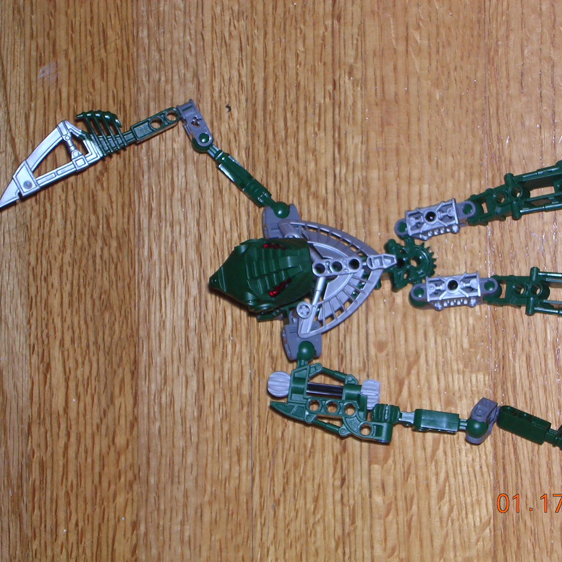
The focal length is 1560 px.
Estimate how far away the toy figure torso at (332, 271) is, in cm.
70.3
